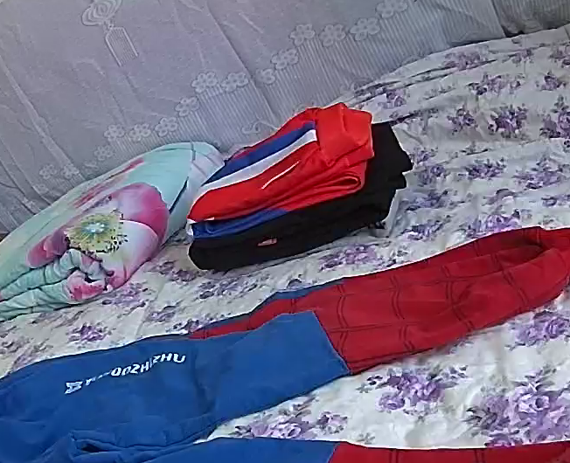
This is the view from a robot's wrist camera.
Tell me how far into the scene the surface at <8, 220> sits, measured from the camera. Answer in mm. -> Its depth is about 1259 millimeters.
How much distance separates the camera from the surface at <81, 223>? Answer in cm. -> Roughly 76.0 centimeters.
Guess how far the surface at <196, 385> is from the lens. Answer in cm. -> Maybe 42.8 centimeters.
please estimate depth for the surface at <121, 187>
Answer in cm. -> Estimated at 88.2 centimeters.
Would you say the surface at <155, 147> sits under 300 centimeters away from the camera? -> Yep.
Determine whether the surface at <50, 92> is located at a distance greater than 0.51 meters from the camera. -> Yep.
